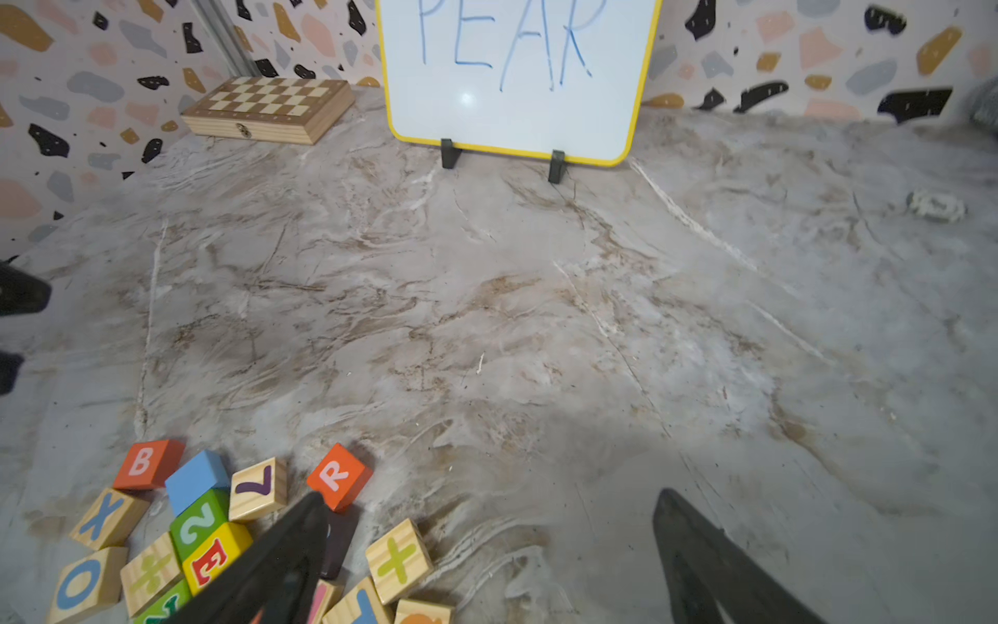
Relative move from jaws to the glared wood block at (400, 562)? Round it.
2 in to the left / 5 in down / 2 in forward.

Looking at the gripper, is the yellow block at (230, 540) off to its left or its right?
Left.

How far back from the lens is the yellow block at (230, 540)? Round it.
8 in.

